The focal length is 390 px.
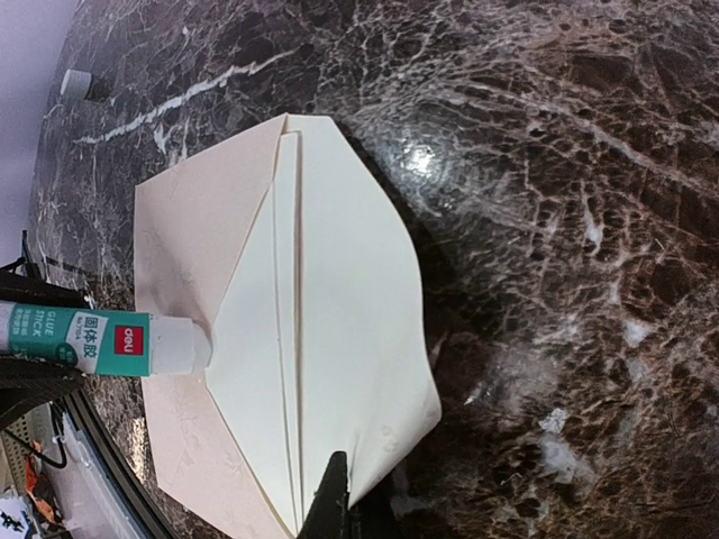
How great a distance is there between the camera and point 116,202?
0.191 metres

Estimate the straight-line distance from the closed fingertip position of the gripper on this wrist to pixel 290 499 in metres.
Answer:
0.036

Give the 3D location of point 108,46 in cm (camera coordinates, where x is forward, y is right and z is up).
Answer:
(22.8, -19.1, 17.7)

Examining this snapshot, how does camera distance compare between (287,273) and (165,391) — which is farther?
(165,391)

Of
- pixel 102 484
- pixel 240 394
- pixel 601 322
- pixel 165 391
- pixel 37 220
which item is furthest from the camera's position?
pixel 37 220

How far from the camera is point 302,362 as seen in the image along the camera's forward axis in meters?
0.104

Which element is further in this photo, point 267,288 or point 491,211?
point 267,288

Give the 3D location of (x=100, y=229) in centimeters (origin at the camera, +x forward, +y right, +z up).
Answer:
(20.7, -15.6, 2.6)

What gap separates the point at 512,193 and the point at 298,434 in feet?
0.287

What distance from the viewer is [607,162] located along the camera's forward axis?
2.41 inches

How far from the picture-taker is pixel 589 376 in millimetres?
64

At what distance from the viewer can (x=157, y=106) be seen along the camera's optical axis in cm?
16.2

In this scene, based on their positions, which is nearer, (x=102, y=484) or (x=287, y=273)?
(x=287, y=273)

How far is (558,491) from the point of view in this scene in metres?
0.066

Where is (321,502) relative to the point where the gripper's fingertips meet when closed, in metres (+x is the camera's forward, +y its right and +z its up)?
(-0.025, -0.006, 0.005)

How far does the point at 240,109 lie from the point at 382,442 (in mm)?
114

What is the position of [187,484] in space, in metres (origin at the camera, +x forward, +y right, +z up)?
(0.152, -0.077, -0.101)

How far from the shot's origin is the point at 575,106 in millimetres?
64

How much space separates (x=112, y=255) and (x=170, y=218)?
7.6 centimetres

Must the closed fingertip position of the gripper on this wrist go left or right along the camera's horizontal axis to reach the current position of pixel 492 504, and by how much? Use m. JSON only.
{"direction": "right", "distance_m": 0.033}

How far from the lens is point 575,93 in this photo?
2.51 inches

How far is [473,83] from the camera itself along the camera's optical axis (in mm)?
77

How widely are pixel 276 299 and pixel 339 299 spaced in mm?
23

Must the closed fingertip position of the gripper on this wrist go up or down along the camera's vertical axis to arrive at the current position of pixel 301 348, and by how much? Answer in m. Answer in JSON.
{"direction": "up", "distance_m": 0.030}

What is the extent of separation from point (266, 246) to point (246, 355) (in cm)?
3.6

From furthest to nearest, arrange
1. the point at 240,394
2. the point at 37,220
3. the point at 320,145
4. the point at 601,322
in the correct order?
the point at 37,220, the point at 240,394, the point at 320,145, the point at 601,322

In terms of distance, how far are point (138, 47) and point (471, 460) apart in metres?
0.264
